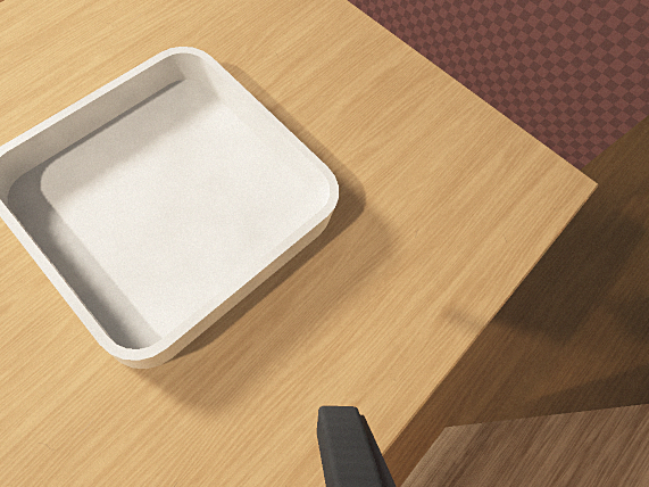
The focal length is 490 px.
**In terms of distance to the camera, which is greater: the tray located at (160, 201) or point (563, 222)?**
point (563, 222)

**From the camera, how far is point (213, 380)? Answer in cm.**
34.8 centimetres

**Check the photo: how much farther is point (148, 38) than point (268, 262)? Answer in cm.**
10.7 centimetres

